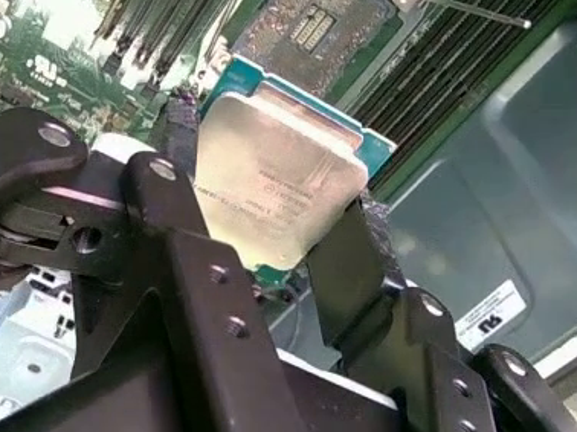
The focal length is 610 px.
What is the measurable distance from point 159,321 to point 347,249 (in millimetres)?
70

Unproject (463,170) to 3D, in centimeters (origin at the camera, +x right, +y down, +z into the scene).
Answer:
(8.1, -2.1, 29.5)

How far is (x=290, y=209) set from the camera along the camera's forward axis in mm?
151

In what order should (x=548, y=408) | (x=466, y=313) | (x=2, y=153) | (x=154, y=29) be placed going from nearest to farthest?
(x=2, y=153) → (x=548, y=408) → (x=466, y=313) → (x=154, y=29)

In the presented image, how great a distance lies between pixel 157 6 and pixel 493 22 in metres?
0.15

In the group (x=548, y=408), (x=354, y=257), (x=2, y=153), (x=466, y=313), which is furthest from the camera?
(x=466, y=313)

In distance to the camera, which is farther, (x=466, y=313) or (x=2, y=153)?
(x=466, y=313)

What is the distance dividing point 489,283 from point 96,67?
0.653 feet

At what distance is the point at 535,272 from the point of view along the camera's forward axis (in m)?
0.23

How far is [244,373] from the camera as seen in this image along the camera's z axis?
0.233 feet

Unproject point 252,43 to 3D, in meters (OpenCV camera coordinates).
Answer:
(-0.017, -0.079, 0.279)

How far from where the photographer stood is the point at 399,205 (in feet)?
1.07

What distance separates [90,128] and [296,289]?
0.487ft

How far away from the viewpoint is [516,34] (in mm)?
287

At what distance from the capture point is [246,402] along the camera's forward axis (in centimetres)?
6.7

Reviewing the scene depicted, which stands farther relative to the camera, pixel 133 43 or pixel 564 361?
pixel 133 43

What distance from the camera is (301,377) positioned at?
88 millimetres

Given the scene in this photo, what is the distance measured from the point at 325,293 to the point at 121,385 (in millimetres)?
83

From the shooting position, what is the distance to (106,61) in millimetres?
274

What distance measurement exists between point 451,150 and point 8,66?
220 mm

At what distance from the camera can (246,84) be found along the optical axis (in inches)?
5.34

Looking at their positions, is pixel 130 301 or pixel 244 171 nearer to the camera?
pixel 130 301

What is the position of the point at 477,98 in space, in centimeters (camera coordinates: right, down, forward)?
(9.0, -5.7, 30.4)
